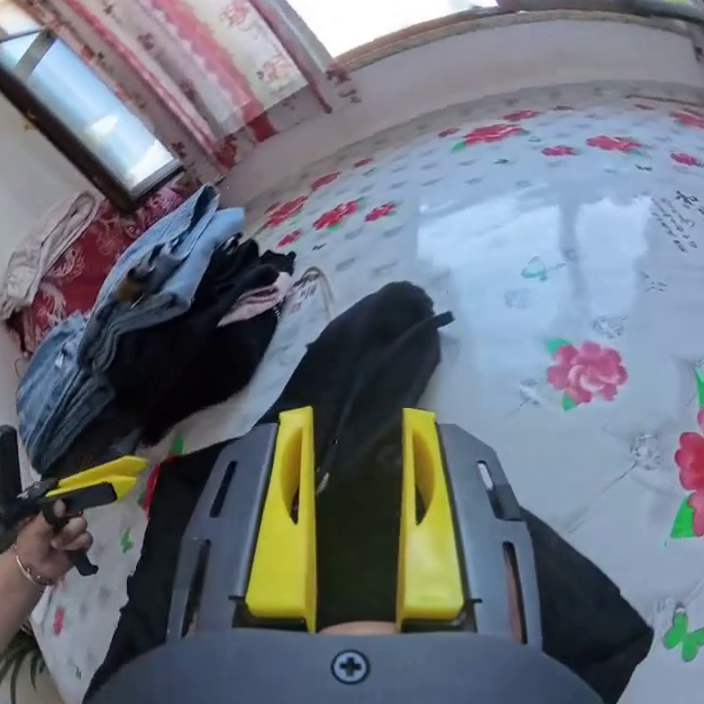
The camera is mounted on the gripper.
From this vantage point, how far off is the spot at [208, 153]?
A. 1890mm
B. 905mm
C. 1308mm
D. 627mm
C
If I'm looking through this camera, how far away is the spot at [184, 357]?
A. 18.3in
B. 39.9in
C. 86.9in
A
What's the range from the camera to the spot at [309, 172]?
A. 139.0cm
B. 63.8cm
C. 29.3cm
A
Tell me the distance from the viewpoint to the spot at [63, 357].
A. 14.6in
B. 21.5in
B
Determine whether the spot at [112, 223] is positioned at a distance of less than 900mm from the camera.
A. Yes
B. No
B
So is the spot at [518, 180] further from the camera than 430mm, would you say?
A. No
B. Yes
B
